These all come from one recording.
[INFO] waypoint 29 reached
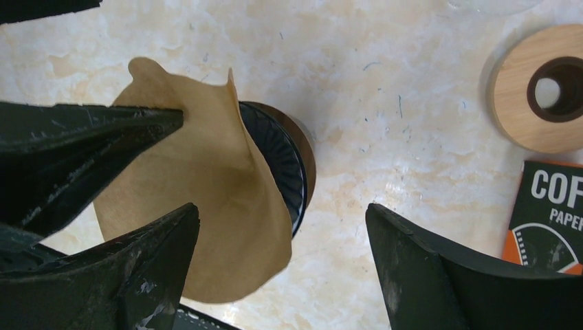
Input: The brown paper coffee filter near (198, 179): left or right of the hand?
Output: left
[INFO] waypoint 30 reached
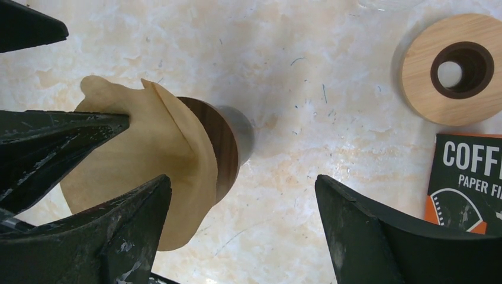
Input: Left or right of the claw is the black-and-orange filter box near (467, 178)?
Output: right
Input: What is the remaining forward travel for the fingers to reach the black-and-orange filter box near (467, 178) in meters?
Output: 0.056
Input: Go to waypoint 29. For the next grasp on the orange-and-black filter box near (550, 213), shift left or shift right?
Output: right
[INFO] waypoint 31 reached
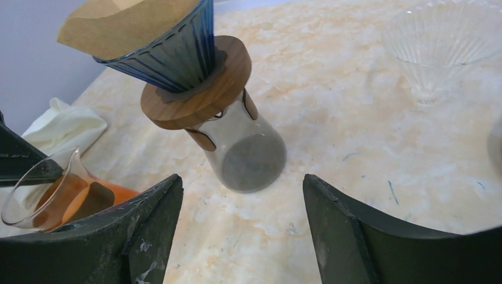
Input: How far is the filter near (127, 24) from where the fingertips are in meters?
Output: 0.106
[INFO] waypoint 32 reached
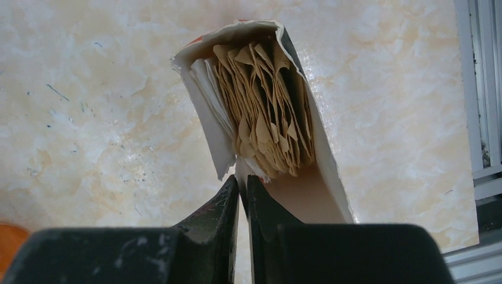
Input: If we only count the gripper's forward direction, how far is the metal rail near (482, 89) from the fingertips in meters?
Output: 0.140
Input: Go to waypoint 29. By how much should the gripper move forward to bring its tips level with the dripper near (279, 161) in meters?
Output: 0.023
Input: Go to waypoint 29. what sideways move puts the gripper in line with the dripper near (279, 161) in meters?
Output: left: 0.003
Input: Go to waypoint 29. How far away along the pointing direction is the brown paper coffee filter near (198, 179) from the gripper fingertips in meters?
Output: 0.024
